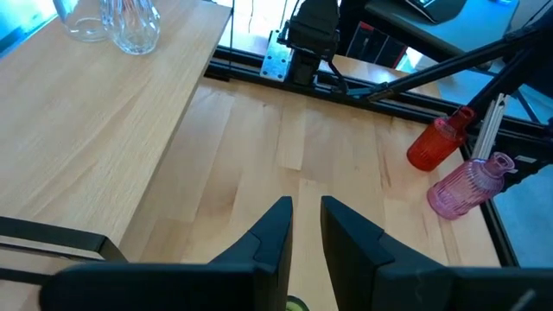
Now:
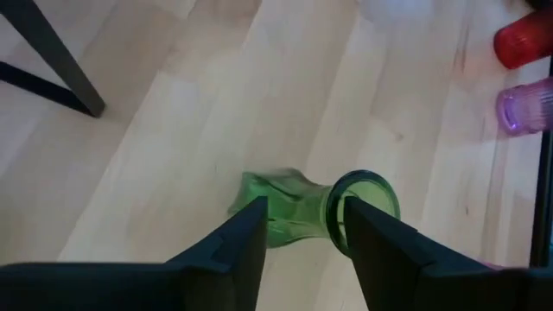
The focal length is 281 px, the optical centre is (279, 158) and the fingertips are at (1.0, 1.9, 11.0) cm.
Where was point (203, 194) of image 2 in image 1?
out of view
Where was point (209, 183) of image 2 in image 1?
out of view
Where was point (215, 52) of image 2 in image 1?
[213, 235]
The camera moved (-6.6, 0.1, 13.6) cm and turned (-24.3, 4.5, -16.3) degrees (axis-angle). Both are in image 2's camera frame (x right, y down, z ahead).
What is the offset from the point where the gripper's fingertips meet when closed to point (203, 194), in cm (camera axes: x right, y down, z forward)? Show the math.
Same point in image 1: out of view, so can't triangulate
Depth ≈ 21.1 cm
Right of the camera = (x - centre x) · depth / focal length = (203 - 279) · 21.1 / 281 = -5.7 cm
Down from the camera = (y - centre y) · depth / focal length = (194 - 158) · 21.1 / 281 = 2.7 cm
From the fingertips = (right, down, depth) - fingertips = (-5.7, 2.7, 21.1) - (1.0, 1.9, 11.0) = (-6.7, 0.8, 10.1) cm
Is that point where the fingertips would close? no
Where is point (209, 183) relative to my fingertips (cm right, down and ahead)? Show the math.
Same point in image 1: out of view, so can't triangulate
Depth ≈ 21.4 cm
Right of the camera = (x - centre x) · depth / focal length = (209 - 279) · 21.4 / 281 = -5.3 cm
Down from the camera = (y - centre y) · depth / focal length = (183 - 158) · 21.4 / 281 = 1.9 cm
From the fingertips = (right, down, depth) - fingertips = (-5.3, 1.9, 21.4) - (1.0, 1.9, 11.0) = (-6.3, 0.0, 10.4) cm
Is that point where the fingertips would close? no
